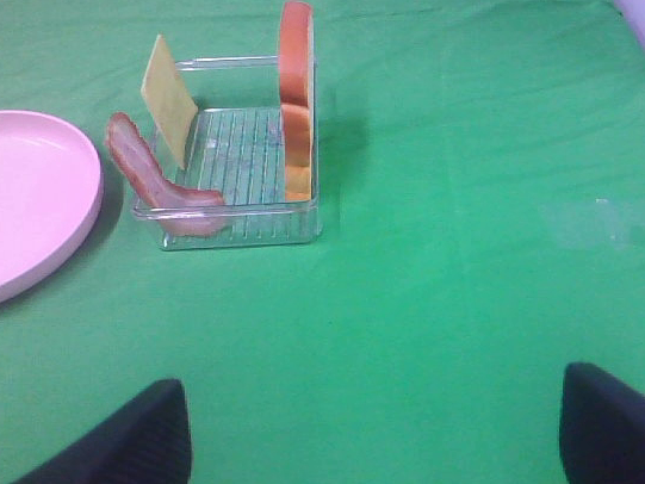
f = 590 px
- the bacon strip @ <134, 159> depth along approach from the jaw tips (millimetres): 326
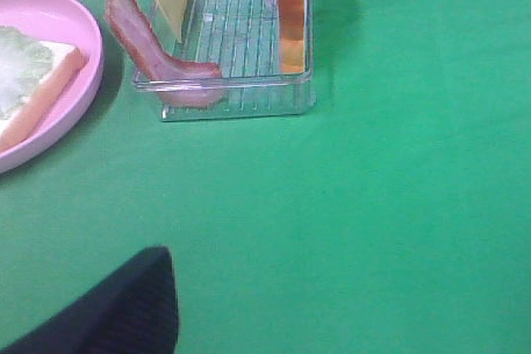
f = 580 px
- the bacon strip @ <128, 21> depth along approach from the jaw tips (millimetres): 327
